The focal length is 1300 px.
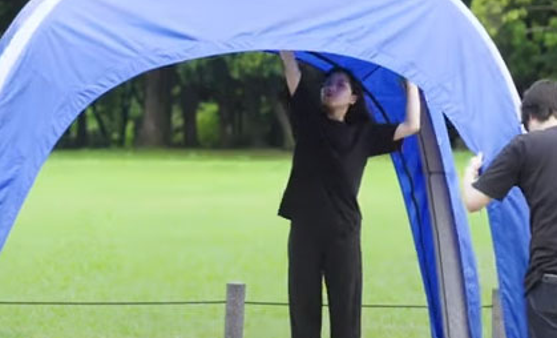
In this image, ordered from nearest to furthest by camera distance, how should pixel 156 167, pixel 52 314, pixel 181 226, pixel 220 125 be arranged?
pixel 52 314 < pixel 181 226 < pixel 156 167 < pixel 220 125

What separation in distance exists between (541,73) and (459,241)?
124 feet

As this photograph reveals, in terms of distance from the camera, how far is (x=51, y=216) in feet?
70.0

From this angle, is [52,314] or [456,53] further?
[52,314]

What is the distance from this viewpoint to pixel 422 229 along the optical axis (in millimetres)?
8367

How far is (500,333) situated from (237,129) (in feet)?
149

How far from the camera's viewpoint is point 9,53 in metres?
6.37

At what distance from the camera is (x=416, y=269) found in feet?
50.9

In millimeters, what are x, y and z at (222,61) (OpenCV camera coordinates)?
(-1853, -3555, 43108)

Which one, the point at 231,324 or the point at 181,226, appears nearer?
the point at 231,324

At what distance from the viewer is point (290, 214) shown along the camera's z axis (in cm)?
731

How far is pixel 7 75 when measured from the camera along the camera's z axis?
6267mm

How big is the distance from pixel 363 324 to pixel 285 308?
5.53 ft

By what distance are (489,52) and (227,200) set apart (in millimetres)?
17781

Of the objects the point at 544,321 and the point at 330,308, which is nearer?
the point at 544,321

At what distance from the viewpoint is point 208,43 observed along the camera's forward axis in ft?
20.7

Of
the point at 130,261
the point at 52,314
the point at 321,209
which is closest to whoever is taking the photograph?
the point at 321,209

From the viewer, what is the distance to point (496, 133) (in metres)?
6.58

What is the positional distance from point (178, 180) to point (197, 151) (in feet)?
45.9

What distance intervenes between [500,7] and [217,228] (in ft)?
73.7

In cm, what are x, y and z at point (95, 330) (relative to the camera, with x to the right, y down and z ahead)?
(-160, 141, 1126)

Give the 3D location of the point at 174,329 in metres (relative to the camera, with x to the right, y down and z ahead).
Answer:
(-0.93, 1.44, 11.63)

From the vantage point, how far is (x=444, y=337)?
8.23 meters
